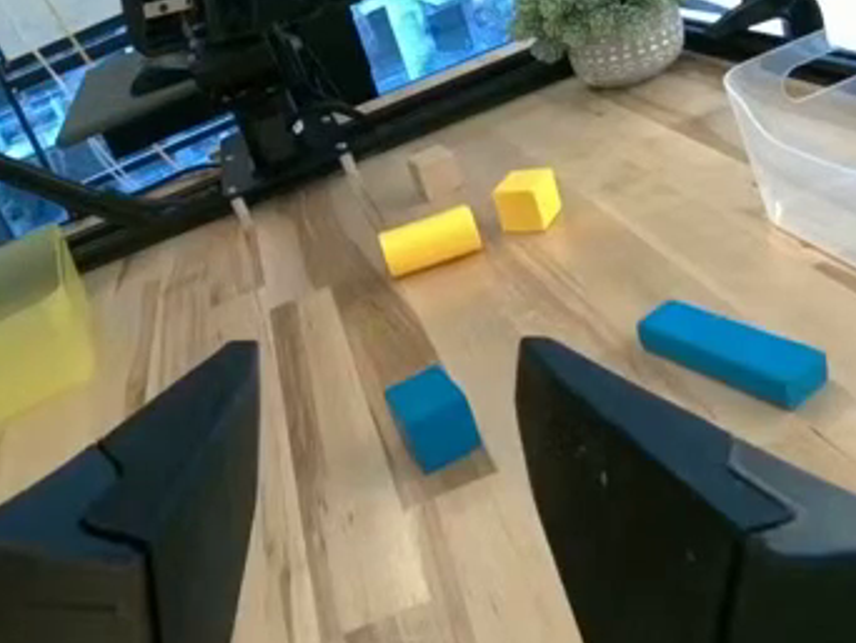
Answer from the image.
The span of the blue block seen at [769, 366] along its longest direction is 75 mm.
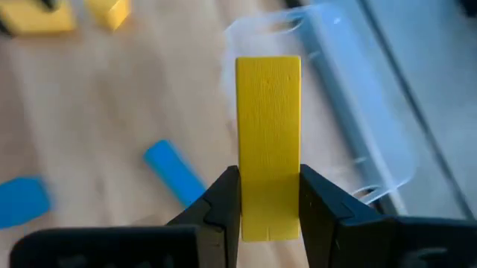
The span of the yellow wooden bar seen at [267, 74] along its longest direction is 71 mm.
